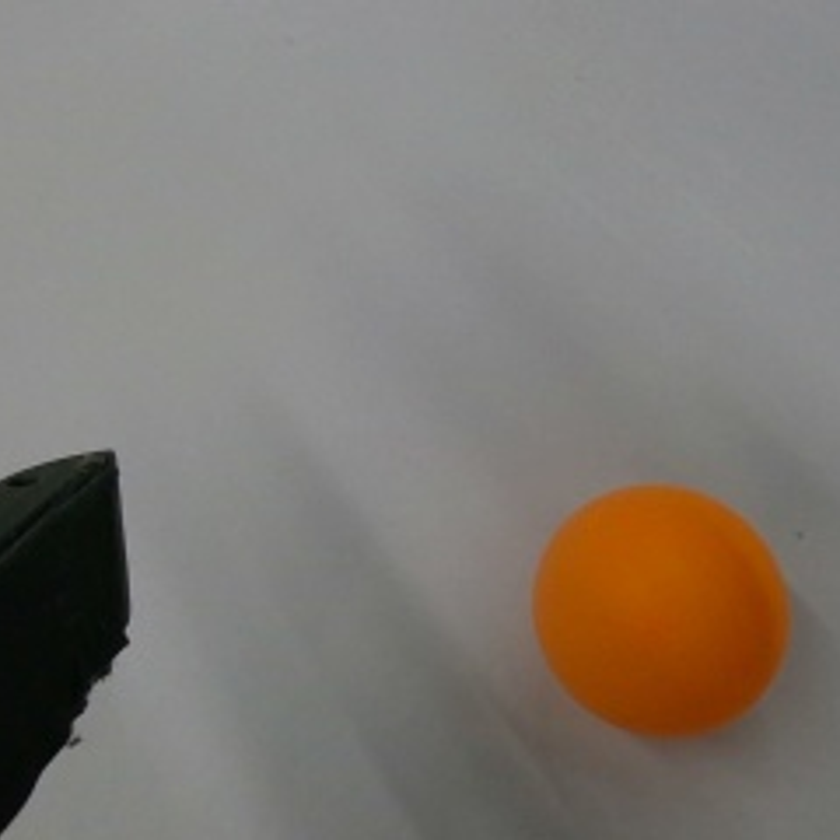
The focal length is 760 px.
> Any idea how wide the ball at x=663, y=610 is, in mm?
40mm.
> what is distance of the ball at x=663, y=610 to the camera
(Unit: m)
0.114m.
